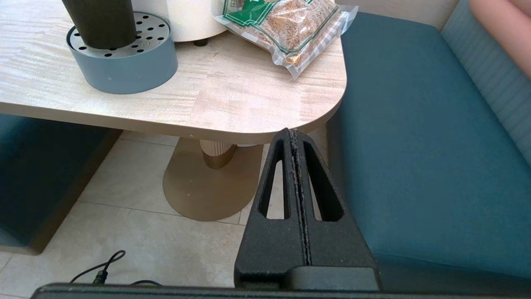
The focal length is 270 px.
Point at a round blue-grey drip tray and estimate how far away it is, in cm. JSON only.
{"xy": [126, 69], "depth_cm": 30.6}
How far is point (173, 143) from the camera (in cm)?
120.6
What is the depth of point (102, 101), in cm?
31.9
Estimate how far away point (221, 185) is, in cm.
106.8
